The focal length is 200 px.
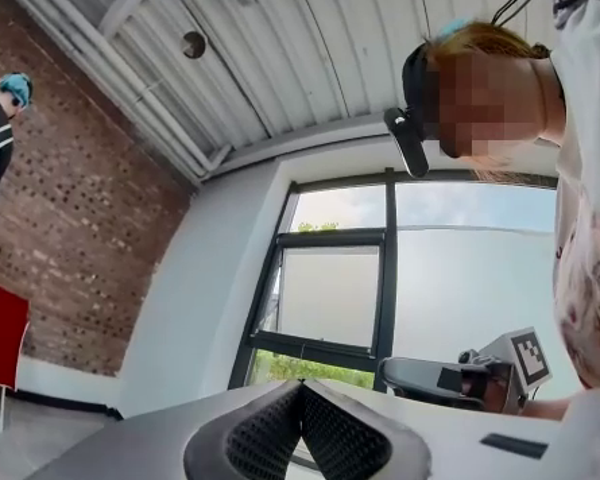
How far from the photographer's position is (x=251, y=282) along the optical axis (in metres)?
1.447

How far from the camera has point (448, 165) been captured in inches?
60.03

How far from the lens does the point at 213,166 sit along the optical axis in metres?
2.048

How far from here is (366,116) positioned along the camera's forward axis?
165.2cm

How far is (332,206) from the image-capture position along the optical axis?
1840mm

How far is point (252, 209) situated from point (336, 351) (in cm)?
123.5

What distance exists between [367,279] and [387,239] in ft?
1.024

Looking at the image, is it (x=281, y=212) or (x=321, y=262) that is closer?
(x=321, y=262)

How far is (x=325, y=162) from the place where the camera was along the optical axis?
6.080 ft

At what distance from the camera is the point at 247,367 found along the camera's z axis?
122.8 centimetres

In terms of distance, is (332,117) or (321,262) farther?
(332,117)

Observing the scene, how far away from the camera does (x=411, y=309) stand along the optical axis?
3.579 feet

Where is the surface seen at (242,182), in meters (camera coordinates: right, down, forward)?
(-0.580, -0.591, 2.029)

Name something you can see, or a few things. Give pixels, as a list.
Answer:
- tall window (332, 293)

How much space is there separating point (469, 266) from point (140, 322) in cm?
267.6

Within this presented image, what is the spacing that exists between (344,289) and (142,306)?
1.881m

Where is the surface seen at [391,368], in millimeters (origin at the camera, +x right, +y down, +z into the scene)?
(97, 130, 171)
